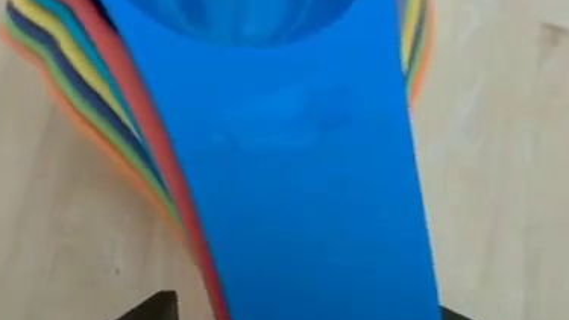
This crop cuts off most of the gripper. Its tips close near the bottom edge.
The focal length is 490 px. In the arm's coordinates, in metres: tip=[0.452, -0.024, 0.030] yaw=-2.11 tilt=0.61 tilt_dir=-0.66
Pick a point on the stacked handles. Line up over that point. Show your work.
Stacked handles: pixel (323, 254)
Going straight down, the gripper lands at: (279, 310)
Gap right in the image ≈ 0.000 m
Gap up in the image ≈ 0.004 m
Image right, in the arm's axes = (cos(yaw), sin(yaw)) = (cos(-2.11), sin(-2.11)) = (-0.513, -0.858)
Image up, in the arm's axes = (-sin(yaw), cos(yaw)) = (0.858, -0.513)
Move = gap right × image right + gap up × image up = 0.000 × (-0.513, -0.858) + 0.004 × (0.858, -0.513) = (0.003, -0.002) m
Goal = tip + move = (0.452, -0.024) + (0.003, -0.002) = (0.455, -0.026) m
Length of the move = √(0.003² + (-0.002)²) = 0.004 m
Lined up before the move (within 0.02 m)? 0.004 < 0.02, so yes
